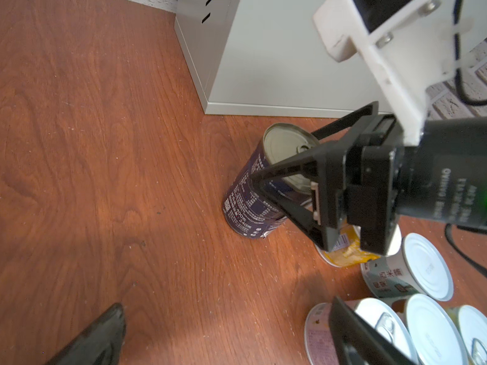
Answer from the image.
left/right distance from the fingertips to the yellow short can @ (344, 256)
Give it in m. No need to be exact.

0.14m to the right

Quick one: fingertip distance to the dark navy can @ (240, 208)? Give it in m. No need to be exact.

roughly 0.13m

How far forward must the end effector still travel before its fingertips draw level with the yellow short can @ (344, 256)? Give it in m. No need to be exact.

roughly 0.13m

